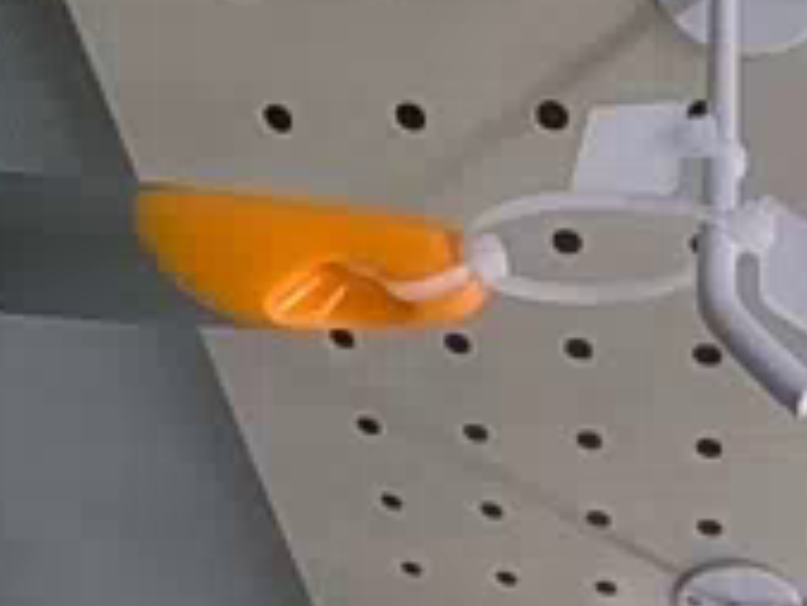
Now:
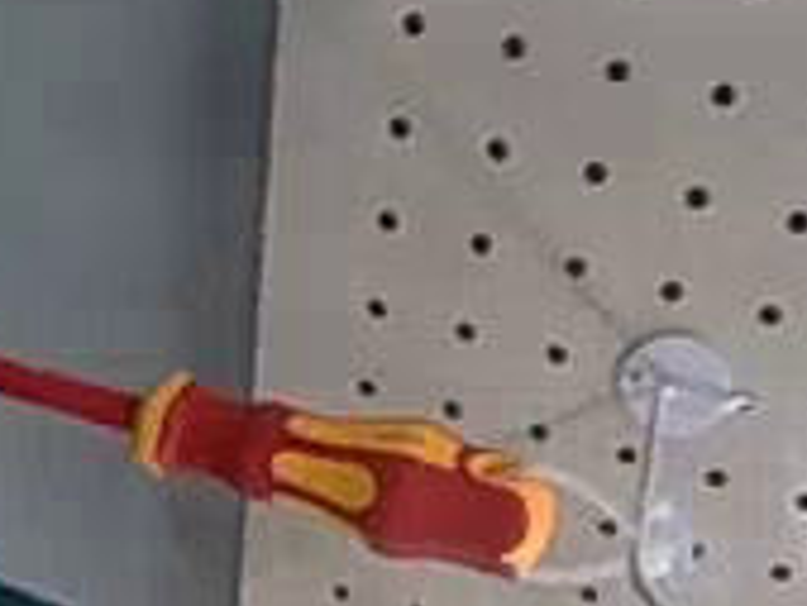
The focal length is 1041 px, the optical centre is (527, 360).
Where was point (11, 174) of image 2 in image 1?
[42, 456]
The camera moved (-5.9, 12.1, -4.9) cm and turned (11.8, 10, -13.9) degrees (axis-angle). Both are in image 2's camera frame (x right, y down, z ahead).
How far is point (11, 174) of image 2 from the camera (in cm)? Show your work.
Same point in image 1: (42, 456)
Lens distortion: small
Without the rotation = (42, 456) rotated by (-11.8, -10, 13.9) degrees = (-259, 538)
Disparity in y = 538 - 174 = 364 px
Pixels from centre = 538 - 360 = 178 px
Depth = (focal length * move down - pixels from centre * move ahead) / disparity = (1041 * 12.1 - 178 * (-4.9)) / 364 = (12596.1 - (-872.2)) / 364 = 13468.3 / 364 = 37.0 cm
